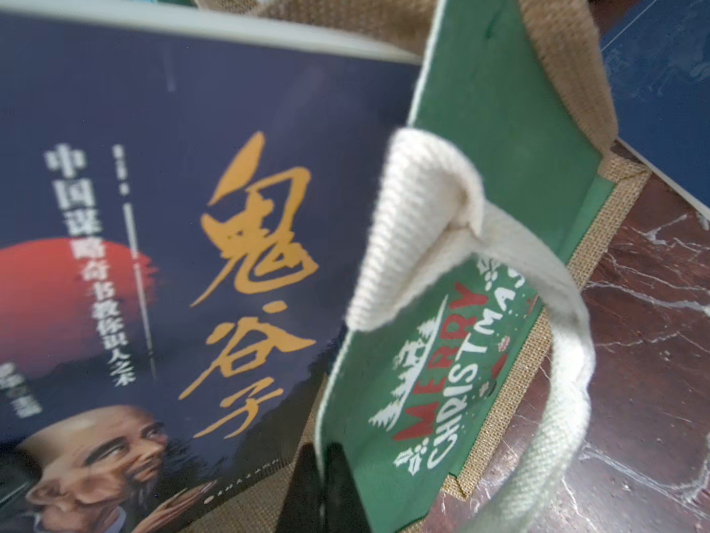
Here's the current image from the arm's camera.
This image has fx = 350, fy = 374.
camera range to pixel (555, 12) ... 9 cm
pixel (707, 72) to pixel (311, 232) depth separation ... 12 cm
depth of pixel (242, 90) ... 6 cm
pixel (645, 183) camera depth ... 24 cm
